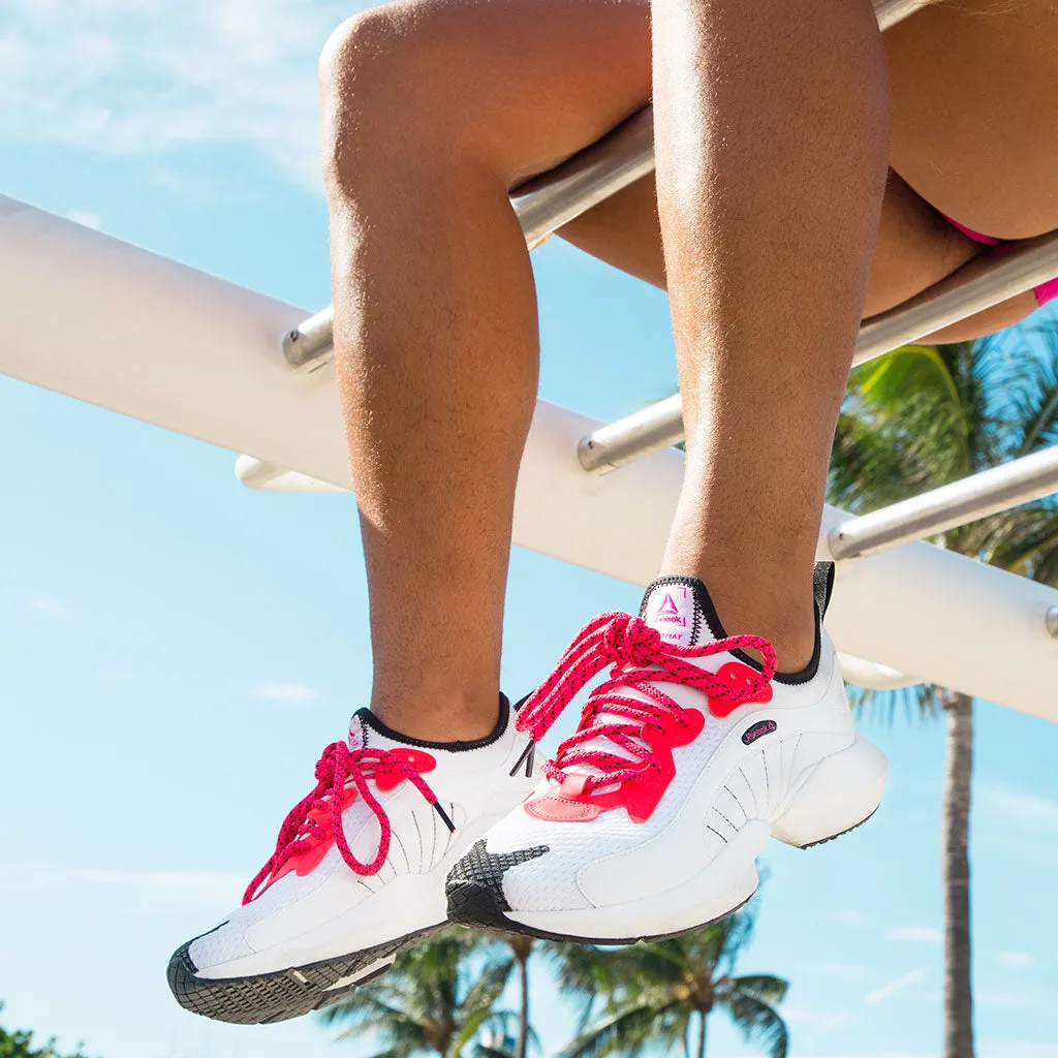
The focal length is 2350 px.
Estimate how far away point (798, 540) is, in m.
1.341
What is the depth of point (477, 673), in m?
1.541
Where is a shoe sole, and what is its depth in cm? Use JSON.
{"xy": [786, 829], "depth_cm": 140.5}
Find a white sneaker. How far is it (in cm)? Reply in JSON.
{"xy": [668, 779], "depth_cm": 133.2}
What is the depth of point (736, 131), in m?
1.321
